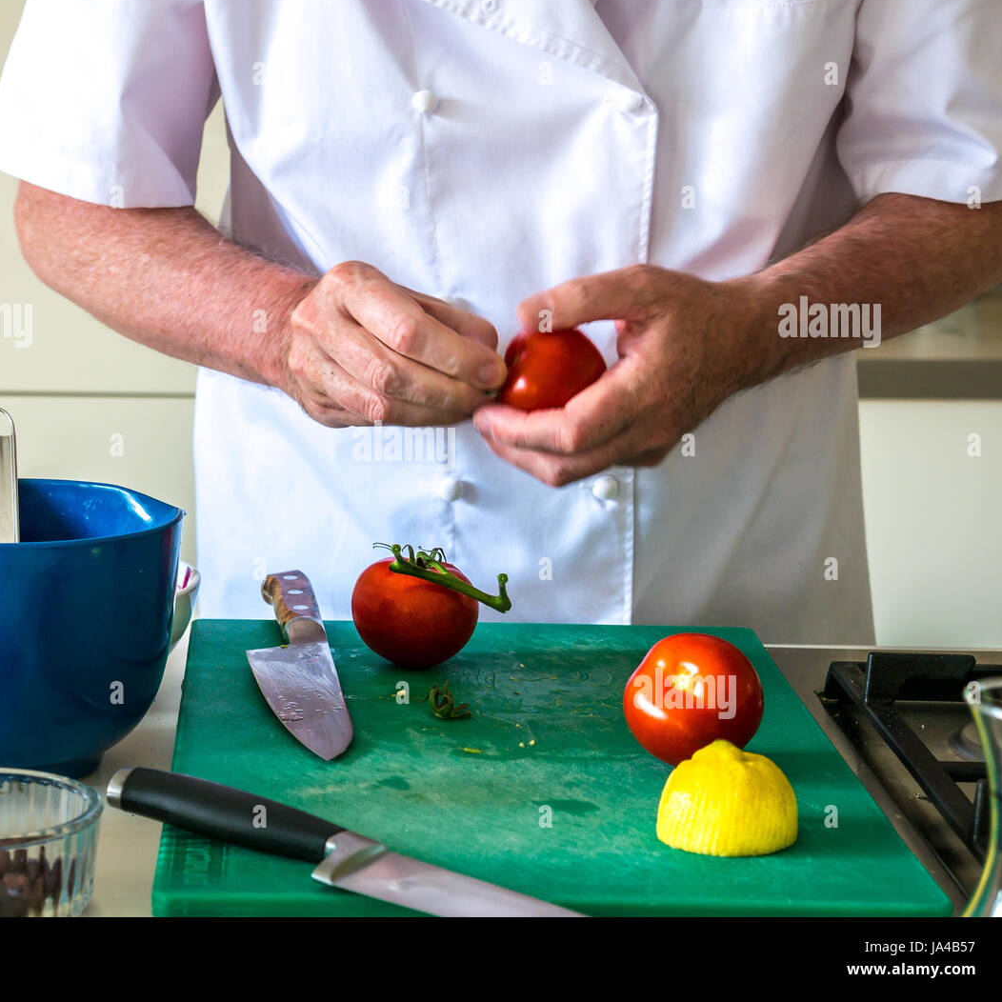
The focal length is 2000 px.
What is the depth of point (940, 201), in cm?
156.4
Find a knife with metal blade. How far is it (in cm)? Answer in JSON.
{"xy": [315, 845], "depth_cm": 105.0}
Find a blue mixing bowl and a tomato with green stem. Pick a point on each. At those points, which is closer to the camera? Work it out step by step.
Blue mixing bowl: pixel (32, 613), depth: about 112.0 cm
Tomato with green stem: pixel (419, 607), depth: about 133.3 cm
Depths: 112.0 < 133.3
Closer: blue mixing bowl
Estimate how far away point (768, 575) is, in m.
1.64
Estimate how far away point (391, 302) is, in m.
1.32
